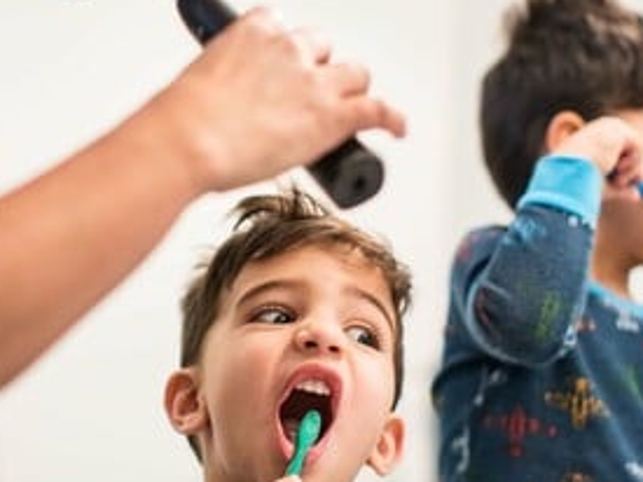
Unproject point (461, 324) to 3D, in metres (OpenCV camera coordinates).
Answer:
(0.13, 0.08, 1.38)

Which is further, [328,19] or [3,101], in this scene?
[328,19]

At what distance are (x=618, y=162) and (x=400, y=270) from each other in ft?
1.25

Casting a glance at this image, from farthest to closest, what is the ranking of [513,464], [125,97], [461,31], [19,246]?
[461,31] > [125,97] > [513,464] > [19,246]

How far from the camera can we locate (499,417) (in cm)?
132

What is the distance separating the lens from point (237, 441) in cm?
98

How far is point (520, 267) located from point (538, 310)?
0.04 m

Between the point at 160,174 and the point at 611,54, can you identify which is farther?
the point at 611,54

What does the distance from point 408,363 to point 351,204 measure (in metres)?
1.12

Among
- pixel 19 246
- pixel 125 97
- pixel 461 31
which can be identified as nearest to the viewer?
pixel 19 246

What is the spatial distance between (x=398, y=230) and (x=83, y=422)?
0.48 meters

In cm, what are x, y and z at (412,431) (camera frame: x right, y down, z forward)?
(10, 22, 171)

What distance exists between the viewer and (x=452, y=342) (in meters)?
1.40

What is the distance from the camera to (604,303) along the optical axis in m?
1.40

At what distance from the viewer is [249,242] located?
1.08 m

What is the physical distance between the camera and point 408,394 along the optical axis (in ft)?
5.64

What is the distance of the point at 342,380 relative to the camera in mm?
968

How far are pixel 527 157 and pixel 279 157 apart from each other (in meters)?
1.00

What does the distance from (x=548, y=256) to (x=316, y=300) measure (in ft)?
1.01

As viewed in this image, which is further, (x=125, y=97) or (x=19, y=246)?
(x=125, y=97)

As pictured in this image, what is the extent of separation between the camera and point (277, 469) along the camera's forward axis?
3.16ft

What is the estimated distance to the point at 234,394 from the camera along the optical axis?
99 centimetres

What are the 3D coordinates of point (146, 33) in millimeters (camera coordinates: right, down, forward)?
(-185, -219, 1549)
